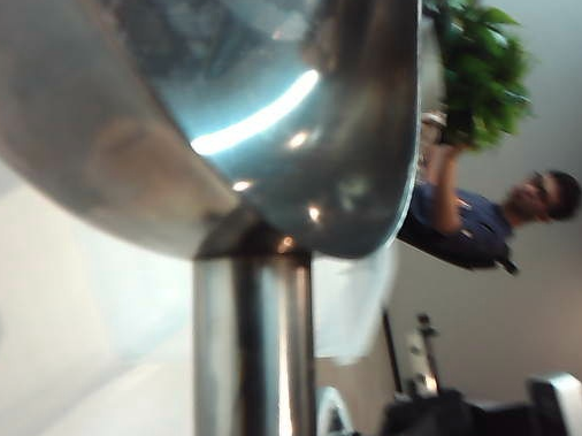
Find the difference in distance from the camera, the spot at column 474, row 262 versus the spot at column 47, row 218.
Answer:
172.2 cm.
Please give distance of the spot at column 142, row 255 from the spot at column 47, row 218.
Answer:
5.7 cm.
Of the spot at column 147, row 324 and the spot at column 531, row 122, which lies nearer to the camera?
Answer:
The spot at column 147, row 324.
Give me the depth of the spot at column 461, row 32.
Answer:
79.6 cm.
Estimate, in the real 3D scene, the distance from the spot at column 474, row 262 to the spot at column 461, row 32.
Answer:
129.8 cm.
